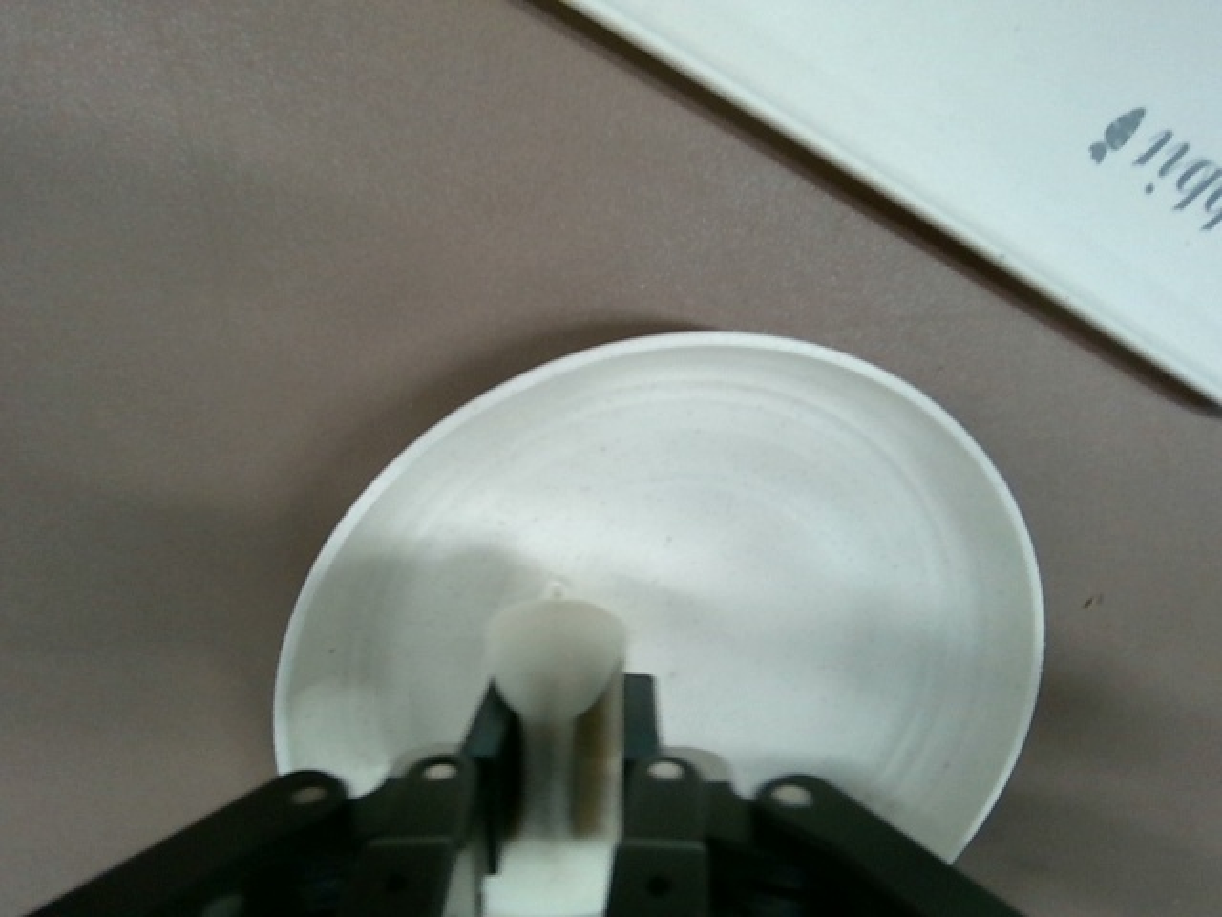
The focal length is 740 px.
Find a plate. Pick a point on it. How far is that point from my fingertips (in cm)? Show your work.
Where the fingertips would meet: at (570, 746), depth ≈ 16.4 cm
Plate: at (804, 543), depth ≈ 19.1 cm
Ahead = object depth - fingertip depth = 19.1 - 16.4 = 2.7 cm
Right of the fingertips ≈ 5.9 cm
Down from the fingertips ≈ -4.2 cm
Total distance = √(ahead² + right² + down²) = √(2.7² + 5.9² + (-4.2)²) = 7.7 cm
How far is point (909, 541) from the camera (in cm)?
19.3
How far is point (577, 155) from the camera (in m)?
0.164
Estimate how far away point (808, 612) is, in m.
0.198
